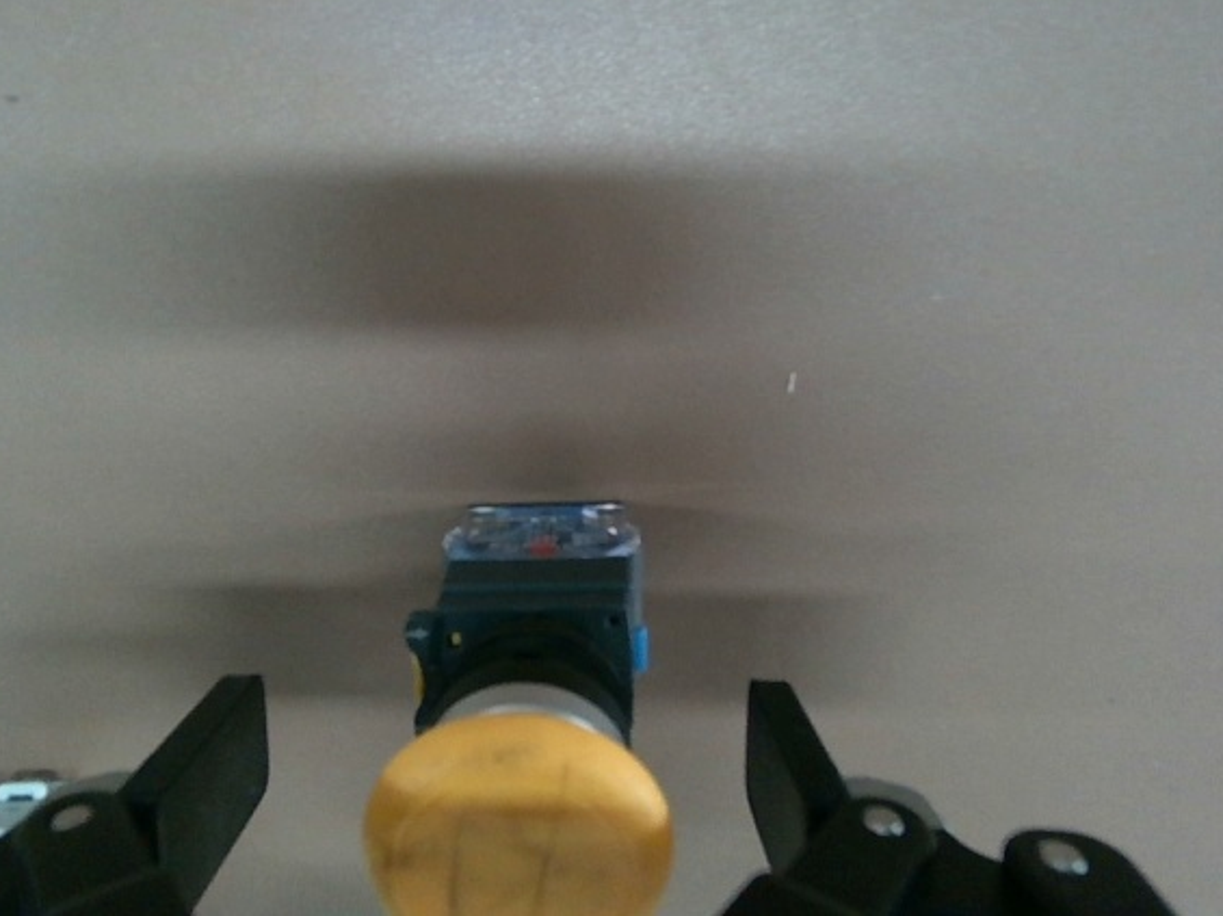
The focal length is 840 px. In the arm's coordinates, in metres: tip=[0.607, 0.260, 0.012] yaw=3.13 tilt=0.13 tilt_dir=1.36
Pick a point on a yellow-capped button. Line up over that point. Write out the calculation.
Yellow-capped button: at (518, 810)
Spot straight below the gripper: (519, 669)
Gap right in the image ≈ 0.006 m
Gap up in the image ≈ 0.028 m (as if seen from straight overhead; perspective puts the point's pixel below the landing spot)
Image right, in the arm's axes = (cos(yaw), sin(yaw)) = (cos(3.13), sin(3.13)) = (-1.000, 0.012)
Image up, in the arm's axes = (-sin(yaw), cos(yaw)) = (-0.012, -1.000)
Move = gap right × image right + gap up × image up = 0.006 × (-1.000, 0.012) + 0.028 × (-0.012, -1.000) = (-0.006, -0.028) m
Target = tip + move = (0.607, 0.260) + (-0.006, -0.028) = (0.601, 0.232) m
Distance to move = √((-0.006)² + (-0.028)²) = 0.029 m
Lined up already (within 0.02 m)? 0.029 ≥ 0.02, so no
